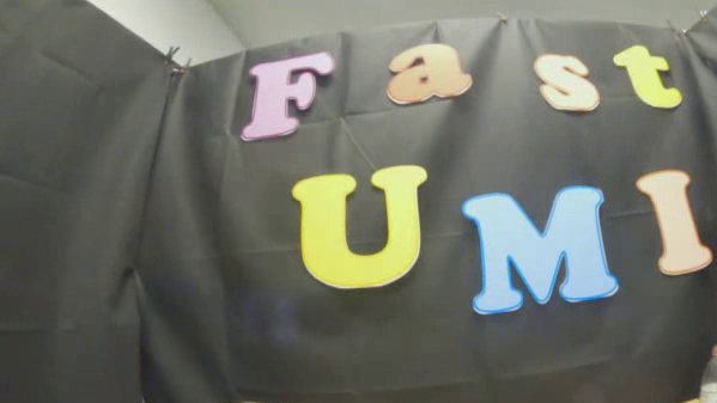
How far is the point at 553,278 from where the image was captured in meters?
0.848

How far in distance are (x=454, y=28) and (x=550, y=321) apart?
1.176 m

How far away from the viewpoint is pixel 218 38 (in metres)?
2.519

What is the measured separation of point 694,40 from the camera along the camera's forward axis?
0.990 meters

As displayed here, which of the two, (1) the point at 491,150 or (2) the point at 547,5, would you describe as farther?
(2) the point at 547,5

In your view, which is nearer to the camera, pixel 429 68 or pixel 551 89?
pixel 551 89

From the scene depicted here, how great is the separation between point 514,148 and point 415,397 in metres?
0.802

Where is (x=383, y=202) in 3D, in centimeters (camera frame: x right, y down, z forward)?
(6.5, 0.3, 100.2)

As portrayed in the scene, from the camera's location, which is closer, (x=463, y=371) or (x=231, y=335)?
(x=463, y=371)

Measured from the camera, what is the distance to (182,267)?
103.0cm

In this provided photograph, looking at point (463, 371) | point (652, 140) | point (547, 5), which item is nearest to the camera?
point (463, 371)

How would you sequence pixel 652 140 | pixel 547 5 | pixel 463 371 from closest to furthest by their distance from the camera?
pixel 463 371 < pixel 652 140 < pixel 547 5

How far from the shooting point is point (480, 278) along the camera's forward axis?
887 mm

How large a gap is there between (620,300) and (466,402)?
1.648ft

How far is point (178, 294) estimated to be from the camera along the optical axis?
1005mm

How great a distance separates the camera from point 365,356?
0.882 m

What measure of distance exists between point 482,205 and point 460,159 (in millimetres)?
163

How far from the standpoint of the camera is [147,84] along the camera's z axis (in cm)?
124.9

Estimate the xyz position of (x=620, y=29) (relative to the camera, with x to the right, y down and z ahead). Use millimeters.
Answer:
(1041, -858, 1161)

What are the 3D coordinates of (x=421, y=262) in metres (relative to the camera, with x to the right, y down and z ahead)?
(0.156, 0.170, 0.922)

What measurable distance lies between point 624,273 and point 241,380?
108.7 centimetres

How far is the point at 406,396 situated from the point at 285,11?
2.955 meters

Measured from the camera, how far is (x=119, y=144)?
1068 millimetres
